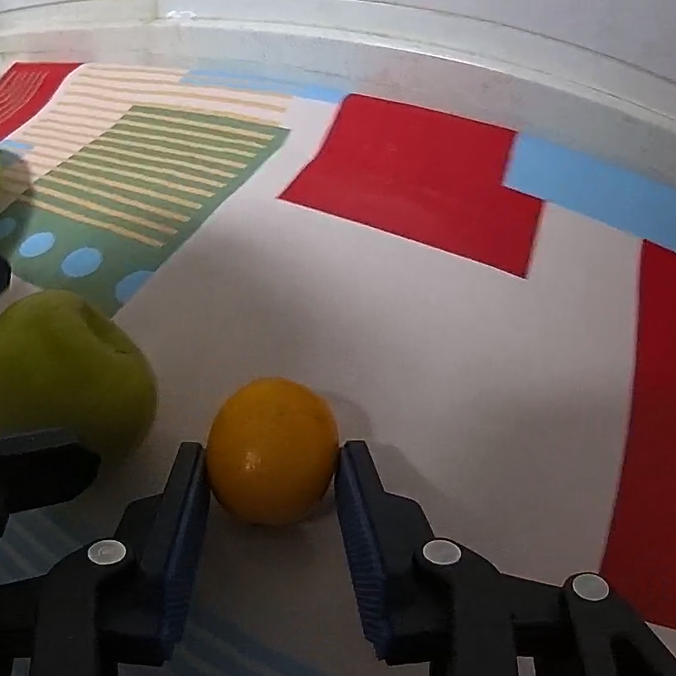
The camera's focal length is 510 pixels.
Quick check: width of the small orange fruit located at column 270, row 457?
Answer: 2.9 cm
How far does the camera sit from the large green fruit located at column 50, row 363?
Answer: 10.5 cm
